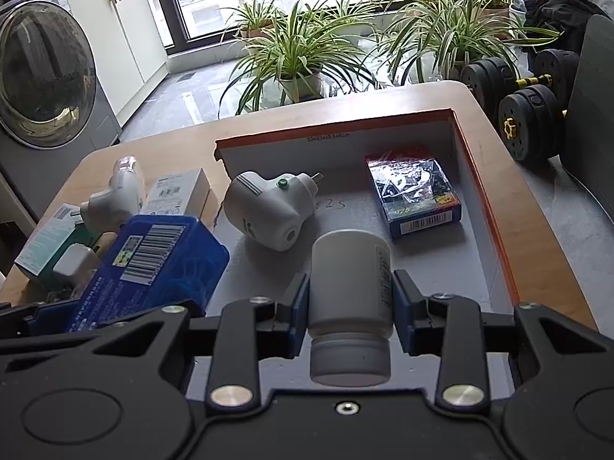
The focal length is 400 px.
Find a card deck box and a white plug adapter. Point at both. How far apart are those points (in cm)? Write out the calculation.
Card deck box: at (412, 199), depth ≈ 30.0 cm
White plug adapter: at (266, 213), depth ≈ 28.4 cm
Difference across the image ≈ 10.9 cm
Depth difference = 30.0 − 28.4 = 1.6 cm
Total distance = √(difference across the image² + depth difference²) = √(10.9² + 1.6²) = 11.0 cm
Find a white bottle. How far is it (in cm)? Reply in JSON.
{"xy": [351, 292], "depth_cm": 12.1}
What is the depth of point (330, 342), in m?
0.11
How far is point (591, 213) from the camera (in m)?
0.75
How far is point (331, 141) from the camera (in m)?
0.36
